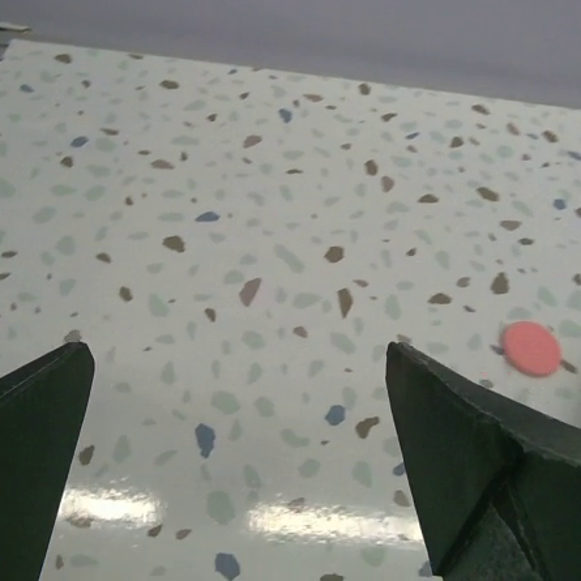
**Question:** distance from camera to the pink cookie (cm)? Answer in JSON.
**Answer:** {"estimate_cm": 38.5}

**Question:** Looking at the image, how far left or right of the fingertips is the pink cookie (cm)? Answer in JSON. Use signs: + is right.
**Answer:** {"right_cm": 21.1}

